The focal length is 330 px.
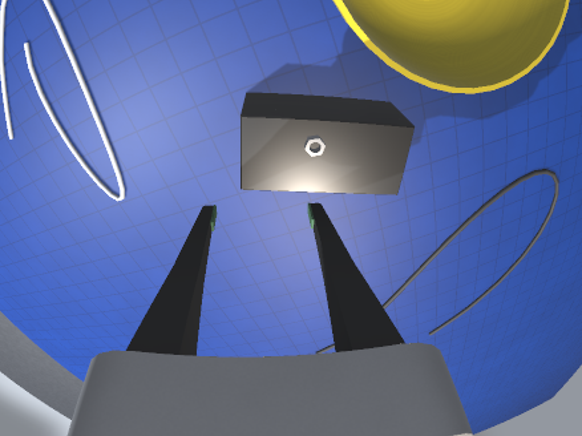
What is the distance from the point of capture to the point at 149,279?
30.1 centimetres

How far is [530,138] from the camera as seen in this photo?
228 mm

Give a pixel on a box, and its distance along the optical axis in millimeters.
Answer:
(346, 133), 172 millimeters

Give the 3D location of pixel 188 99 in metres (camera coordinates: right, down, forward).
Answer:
(-0.067, -0.077, 0.199)

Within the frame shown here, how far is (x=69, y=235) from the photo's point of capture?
0.27 meters

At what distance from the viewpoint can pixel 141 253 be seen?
10.98 inches

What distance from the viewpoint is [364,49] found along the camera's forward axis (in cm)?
18.6

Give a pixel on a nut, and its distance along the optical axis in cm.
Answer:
(314, 150), 17.4 cm

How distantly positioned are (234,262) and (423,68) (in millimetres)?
215

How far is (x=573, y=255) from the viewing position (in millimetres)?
333

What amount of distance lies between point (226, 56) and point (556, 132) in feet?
0.93

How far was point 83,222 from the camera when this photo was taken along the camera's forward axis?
0.840 feet

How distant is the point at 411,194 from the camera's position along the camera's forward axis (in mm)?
255

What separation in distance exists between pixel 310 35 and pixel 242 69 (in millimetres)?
47

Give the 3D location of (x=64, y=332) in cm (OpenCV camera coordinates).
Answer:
(-31.0, 17.1, 37.2)
